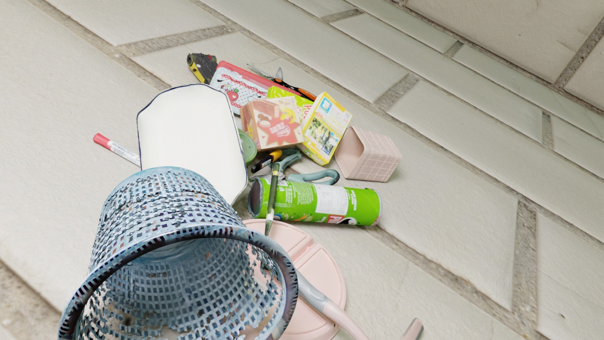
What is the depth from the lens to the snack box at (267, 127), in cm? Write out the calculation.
Opposite edges: (243, 129), (299, 118)
Real span across the view ≈ 11.3 cm
Apparent span = √((299 - 243)² + (129 - 118)²) = 57 px
Focal length ≈ 430 px
Distance = focal length · real span / apparent span = 430 · 11.3 / 57 = 85.2 cm
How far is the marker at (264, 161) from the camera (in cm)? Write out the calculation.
Opposite edges: (251, 172), (281, 150)
Real span across the view ≈ 6.9 cm
Apparent span = √((281 - 251)² + (172 - 150)²) = 37 px
Distance = focal length · real span / apparent span = 430 · 6.9 / 37 = 80.2 cm
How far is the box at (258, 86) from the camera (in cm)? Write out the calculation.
Opposite edges: (219, 62), (296, 94)
Real span across the view ≈ 19.0 cm
Apparent span = √((296 - 219)² + (94 - 62)²) = 83 px
Distance = focal length · real span / apparent span = 430 · 19.0 / 83 = 98.4 cm
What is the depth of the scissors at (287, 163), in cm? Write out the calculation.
Opposite edges: (251, 170), (339, 176)
Real span across the view ≈ 16.9 cm
Apparent span = √((339 - 251)² + (176 - 170)²) = 88 px
Distance = focal length · real span / apparent span = 430 · 16.9 / 88 = 82.6 cm
